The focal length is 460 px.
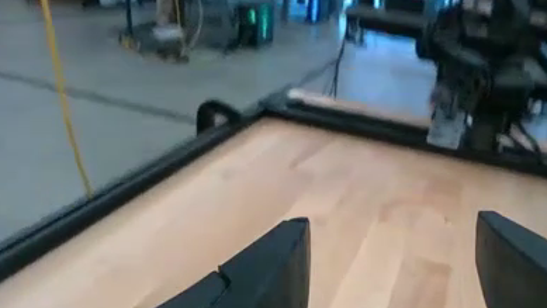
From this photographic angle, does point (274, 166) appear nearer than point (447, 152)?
Yes

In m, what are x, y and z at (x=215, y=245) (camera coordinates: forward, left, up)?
(0.462, 0.054, -0.089)

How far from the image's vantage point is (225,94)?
146.48 inches

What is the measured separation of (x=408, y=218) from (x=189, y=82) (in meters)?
3.625

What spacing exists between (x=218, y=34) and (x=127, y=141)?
8.698ft

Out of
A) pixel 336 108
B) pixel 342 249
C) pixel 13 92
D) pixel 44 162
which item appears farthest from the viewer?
pixel 13 92

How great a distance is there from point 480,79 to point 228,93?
3223 millimetres

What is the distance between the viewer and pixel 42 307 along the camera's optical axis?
15.08 inches

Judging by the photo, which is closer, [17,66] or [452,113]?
[452,113]

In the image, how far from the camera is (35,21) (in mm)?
5642

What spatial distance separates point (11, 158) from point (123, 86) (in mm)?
1323

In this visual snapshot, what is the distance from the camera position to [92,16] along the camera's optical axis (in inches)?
235.27

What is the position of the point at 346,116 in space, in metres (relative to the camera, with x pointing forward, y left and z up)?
(0.792, -0.130, 0.067)

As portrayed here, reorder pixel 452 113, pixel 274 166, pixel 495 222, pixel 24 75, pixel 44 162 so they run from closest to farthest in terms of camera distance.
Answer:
pixel 495 222, pixel 274 166, pixel 452 113, pixel 44 162, pixel 24 75

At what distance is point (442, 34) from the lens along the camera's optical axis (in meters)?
0.781

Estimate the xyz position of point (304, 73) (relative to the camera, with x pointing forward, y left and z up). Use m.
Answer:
(4.438, -0.311, 0.779)

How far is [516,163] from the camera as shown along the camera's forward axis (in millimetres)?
642

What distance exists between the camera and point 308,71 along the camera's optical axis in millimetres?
4538

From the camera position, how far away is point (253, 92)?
12.624ft

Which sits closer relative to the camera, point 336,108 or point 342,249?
point 342,249

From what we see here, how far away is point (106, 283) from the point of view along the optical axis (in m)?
0.409

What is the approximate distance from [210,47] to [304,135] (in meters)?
4.505

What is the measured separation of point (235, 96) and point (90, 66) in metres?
1.384
